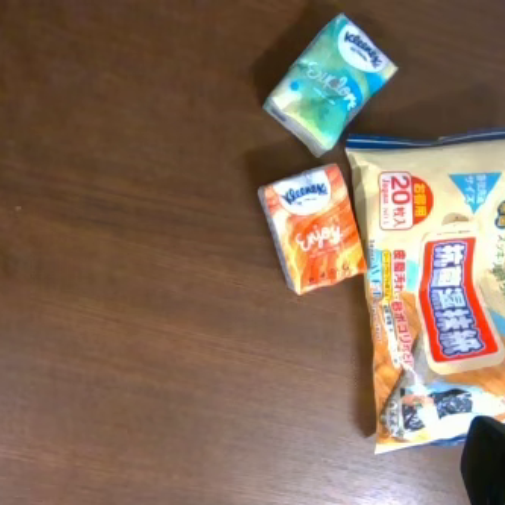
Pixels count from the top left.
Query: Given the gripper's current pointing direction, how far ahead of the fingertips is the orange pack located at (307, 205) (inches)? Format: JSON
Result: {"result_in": 9.0}
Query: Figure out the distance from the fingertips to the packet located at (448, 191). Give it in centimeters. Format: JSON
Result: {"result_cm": 28.1}
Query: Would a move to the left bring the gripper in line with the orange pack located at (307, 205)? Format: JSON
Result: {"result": false}
